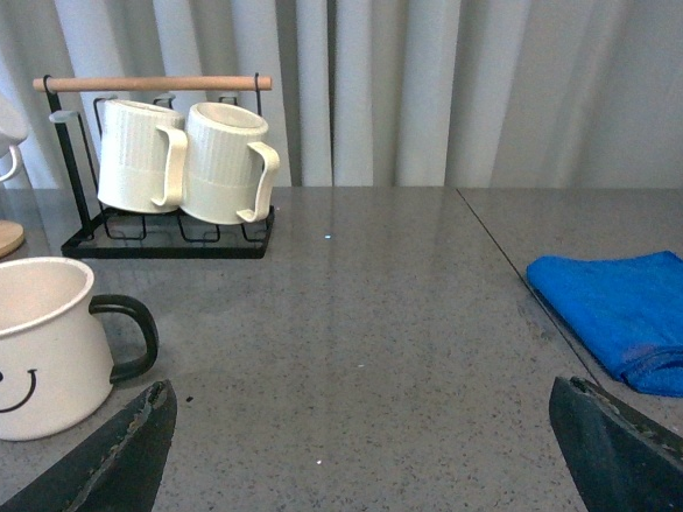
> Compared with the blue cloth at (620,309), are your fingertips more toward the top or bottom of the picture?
bottom
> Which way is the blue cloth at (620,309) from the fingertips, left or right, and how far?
right 24.4 cm
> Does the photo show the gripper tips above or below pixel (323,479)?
above
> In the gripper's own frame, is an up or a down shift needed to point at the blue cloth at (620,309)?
down
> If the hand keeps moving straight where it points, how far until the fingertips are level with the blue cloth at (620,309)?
24.1 cm
